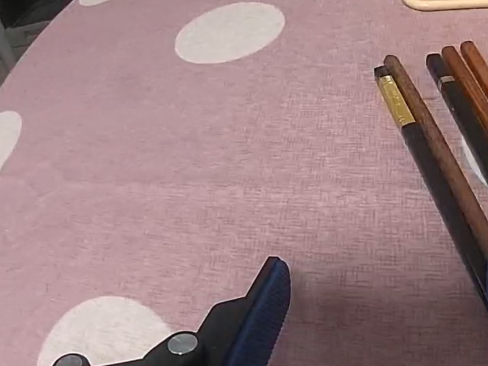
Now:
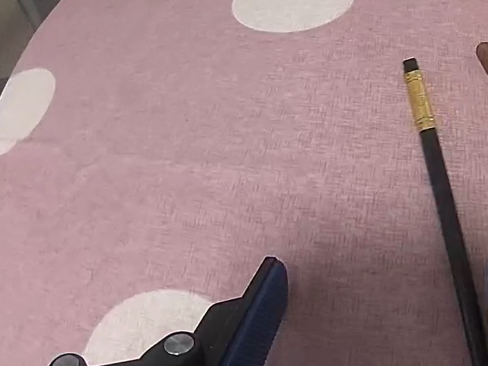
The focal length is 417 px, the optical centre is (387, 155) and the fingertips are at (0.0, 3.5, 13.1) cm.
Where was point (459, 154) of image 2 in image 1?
[371, 159]
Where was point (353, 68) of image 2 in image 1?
[276, 89]
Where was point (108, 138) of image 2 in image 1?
[63, 168]
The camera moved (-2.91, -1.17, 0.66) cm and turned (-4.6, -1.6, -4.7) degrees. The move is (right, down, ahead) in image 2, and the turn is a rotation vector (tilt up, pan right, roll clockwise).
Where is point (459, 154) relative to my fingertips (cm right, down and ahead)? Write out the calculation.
Match in image 1: (371, 159)
Lens distortion: small
Without the rotation = (371, 159) rotated by (4.6, 1.6, 4.7) degrees = (384, 125)
Parallax in x = 384 - 459 = -75 px
Pixels from centre = 384 - 387 = -3 px
Depth = (focal length × move right - pixels from centre × move ahead) / parallax = (417 × (-2.91) - (-3) × 0.66) / (-75) = (-1213.47 - (-1.98)) / (-75) = -1211.49 / (-75) = 16.2 cm
Right of the camera = (x - centre x) × depth / focal length = (459 - 387) × 16.2 / 417 = 2.8 cm
Down from the camera = (y - centre y) × depth / focal length = (154 - 155) × 16.2 / 417 = 0.0 cm
From the fingertips = (right, down, depth) - fingertips = (2.8, 0.0, 16.2) - (0.0, 3.5, 13.1) = (2.8, -3.5, 3.1) cm
If I closed now, would that point be between the fingertips? no
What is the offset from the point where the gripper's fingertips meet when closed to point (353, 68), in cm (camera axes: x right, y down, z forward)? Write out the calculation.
Match in image 1: (276, 89)
Lens distortion: small
Without the rotation = (276, 89) rotated by (4.6, 1.6, 4.7) degrees = (294, 46)
Parallax in x = 294 - 353 = -59 px
Pixels from centre = 294 - 387 = -93 px
Depth = (focal length × move right - pixels from centre × move ahead) / parallax = (417 × (-2.91) - (-93) × 0.66) / (-59) = (-1213.47 - (-61.38)) / (-59) = -1152.09 / (-59) = 19.5 cm
Right of the camera = (x - centre x) × depth / focal length = (353 - 387) × 19.5 / 417 = -1.6 cm
Down from the camera = (y - centre y) × depth / focal length = (68 - 155) × 19.5 / 417 = -4.1 cm
From the fingertips = (right, down, depth) - fingertips = (-1.6, -4.1, 19.5) - (0.0, 3.5, 13.1) = (-1.6, -7.6, 6.4) cm
If I closed now, would that point be between the fingertips? no
